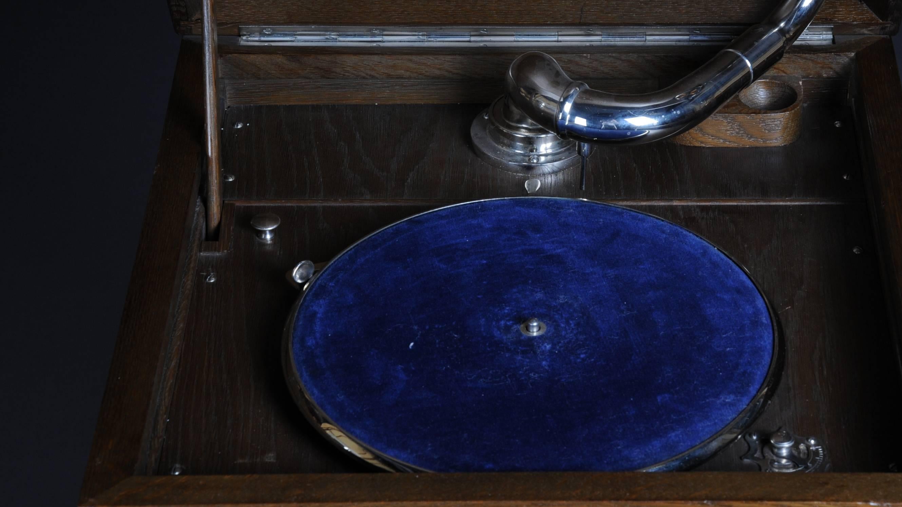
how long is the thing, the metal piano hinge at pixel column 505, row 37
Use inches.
17.2in
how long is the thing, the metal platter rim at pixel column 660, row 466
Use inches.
11.6in
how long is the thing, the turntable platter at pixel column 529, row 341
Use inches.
11.8in
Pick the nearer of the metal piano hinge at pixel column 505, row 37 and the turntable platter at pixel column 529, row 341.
the turntable platter
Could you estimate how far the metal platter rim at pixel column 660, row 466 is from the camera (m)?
1.084m
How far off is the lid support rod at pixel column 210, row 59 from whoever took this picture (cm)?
127.3cm
